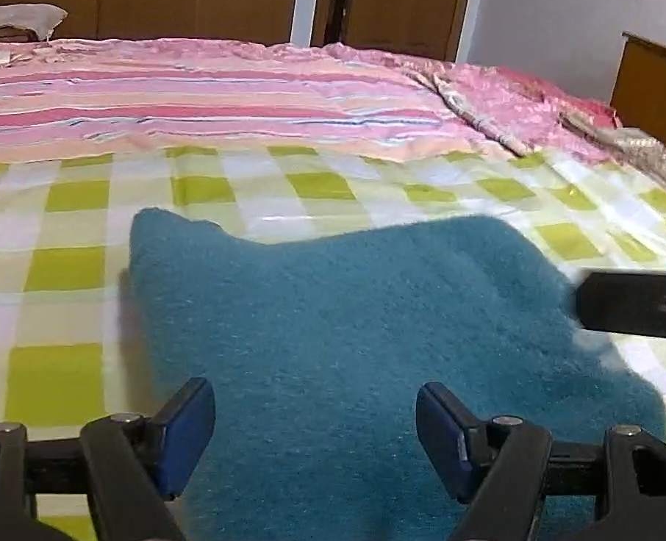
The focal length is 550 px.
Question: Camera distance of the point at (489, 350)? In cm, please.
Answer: Estimated at 22.7 centimeters.

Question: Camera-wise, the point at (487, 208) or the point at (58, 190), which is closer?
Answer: The point at (58, 190) is closer.

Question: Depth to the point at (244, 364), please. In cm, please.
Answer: Maybe 20.7 centimeters.

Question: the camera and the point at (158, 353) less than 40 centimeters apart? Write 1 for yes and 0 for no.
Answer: 1

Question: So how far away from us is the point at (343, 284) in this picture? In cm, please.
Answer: 26.0 centimeters, roughly.

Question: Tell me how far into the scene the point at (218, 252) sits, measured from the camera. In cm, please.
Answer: 28.4 centimeters or so.

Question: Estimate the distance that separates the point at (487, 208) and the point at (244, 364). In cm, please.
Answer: About 38.0 centimeters apart.

